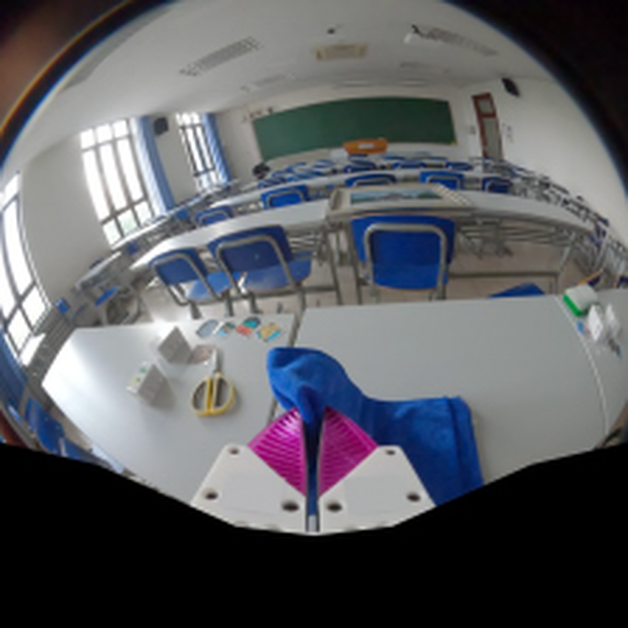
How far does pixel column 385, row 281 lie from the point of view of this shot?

3.3ft

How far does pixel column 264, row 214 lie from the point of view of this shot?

4.2ft

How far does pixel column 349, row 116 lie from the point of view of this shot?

15.8ft

